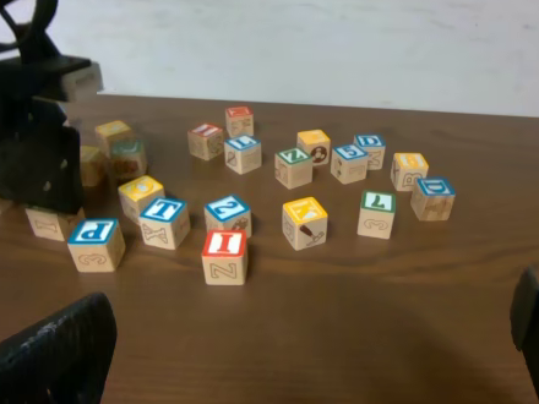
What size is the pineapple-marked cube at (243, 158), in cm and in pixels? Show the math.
Actual size: about 4.0 cm
Opposite edges: (243, 136), (243, 173)
Size in the image = 173 - 136 = 37 px
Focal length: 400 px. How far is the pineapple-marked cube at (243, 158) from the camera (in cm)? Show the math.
Distance = focal length * actual size / size in the image = 400 * 4.0 / 37 = 43.2 cm
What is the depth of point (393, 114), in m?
0.595
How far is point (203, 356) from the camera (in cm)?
25.6
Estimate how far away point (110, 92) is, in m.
0.613
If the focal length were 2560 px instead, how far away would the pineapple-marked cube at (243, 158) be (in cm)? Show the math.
Distance = focal length * actual size / size in the image = 2560 * 4.0 / 37 = 276.8 cm
